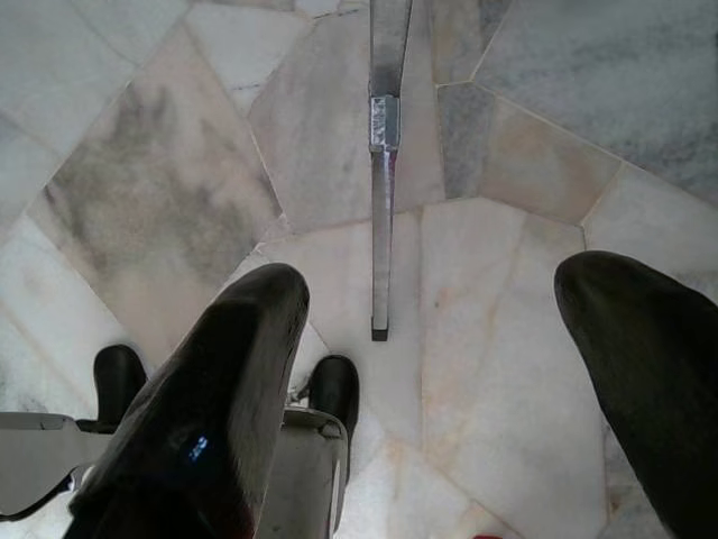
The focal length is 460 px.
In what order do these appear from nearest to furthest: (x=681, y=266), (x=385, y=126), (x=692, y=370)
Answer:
1. (x=692, y=370)
2. (x=385, y=126)
3. (x=681, y=266)

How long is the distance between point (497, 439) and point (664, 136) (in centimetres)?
49.4

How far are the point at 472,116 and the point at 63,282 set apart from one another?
2.117 feet

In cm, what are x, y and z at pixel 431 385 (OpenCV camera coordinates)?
(10.2, 16.7, 64.1)

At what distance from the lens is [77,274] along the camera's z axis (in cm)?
66.4

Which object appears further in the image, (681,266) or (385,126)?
(681,266)

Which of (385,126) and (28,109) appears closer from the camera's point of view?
(385,126)

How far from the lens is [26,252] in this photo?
2.194 ft

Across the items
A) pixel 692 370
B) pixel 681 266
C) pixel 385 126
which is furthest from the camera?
pixel 681 266

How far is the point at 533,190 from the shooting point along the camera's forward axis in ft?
2.13

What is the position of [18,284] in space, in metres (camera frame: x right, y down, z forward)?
(-0.502, 0.025, 0.667)

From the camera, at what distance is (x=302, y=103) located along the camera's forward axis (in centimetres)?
66.4

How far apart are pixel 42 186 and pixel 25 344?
0.23 meters

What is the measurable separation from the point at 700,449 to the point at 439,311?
58.4 centimetres

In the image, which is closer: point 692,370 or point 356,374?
point 692,370

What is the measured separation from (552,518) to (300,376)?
400mm

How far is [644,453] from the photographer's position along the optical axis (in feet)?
0.25

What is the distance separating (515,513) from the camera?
62.8 cm

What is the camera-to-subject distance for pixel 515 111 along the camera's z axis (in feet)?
2.15

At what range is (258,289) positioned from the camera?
8.3 cm

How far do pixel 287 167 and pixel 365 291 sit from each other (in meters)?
0.21

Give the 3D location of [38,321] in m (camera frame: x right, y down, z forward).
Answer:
(-0.469, 0.079, 0.663)

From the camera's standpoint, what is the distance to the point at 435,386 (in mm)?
640
